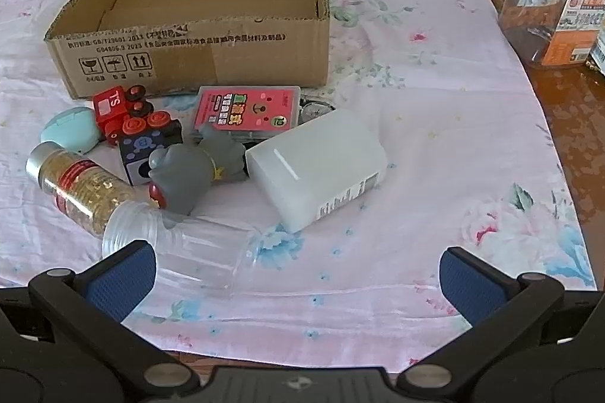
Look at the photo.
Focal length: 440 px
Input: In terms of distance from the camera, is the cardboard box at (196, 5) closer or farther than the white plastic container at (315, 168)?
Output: Farther
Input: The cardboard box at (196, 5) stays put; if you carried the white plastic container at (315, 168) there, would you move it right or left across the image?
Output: Left
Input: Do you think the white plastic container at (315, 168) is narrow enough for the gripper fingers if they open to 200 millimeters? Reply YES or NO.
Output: YES
